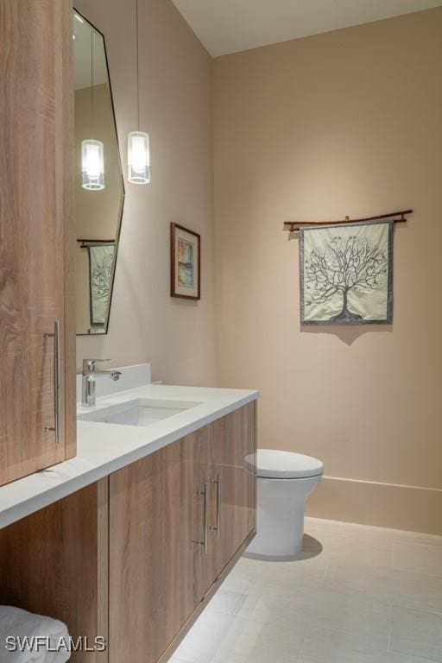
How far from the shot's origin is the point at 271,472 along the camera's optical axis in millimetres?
2256

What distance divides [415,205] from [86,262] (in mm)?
1836

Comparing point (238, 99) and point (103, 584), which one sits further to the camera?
point (238, 99)

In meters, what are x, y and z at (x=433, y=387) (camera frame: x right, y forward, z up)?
(1.15, 2.63, -0.30)

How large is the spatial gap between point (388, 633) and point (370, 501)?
3.25 feet

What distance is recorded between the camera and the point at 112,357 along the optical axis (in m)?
1.98

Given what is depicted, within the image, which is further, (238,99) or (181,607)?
(238,99)

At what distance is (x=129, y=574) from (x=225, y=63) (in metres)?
3.00

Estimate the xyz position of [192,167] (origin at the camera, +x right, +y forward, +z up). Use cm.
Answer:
(-16, 275, 93)

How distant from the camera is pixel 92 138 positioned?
1.82 metres

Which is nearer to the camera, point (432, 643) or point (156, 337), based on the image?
point (432, 643)

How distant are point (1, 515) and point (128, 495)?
0.34 meters

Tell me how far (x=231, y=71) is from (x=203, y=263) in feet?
4.08

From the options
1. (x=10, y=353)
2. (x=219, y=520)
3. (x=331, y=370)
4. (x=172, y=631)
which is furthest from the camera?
(x=331, y=370)

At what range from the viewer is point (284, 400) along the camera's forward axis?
295cm

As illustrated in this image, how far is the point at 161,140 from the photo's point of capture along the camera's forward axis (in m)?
2.39

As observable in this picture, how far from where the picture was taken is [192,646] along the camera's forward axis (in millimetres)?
1724

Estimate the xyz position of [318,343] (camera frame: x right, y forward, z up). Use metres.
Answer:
(0.57, 2.87, -0.07)

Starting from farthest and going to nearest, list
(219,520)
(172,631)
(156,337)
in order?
1. (156,337)
2. (219,520)
3. (172,631)

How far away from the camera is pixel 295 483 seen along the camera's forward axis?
2.26m

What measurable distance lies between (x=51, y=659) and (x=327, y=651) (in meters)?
1.18

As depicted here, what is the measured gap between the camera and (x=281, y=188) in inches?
116

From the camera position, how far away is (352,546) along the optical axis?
2512mm
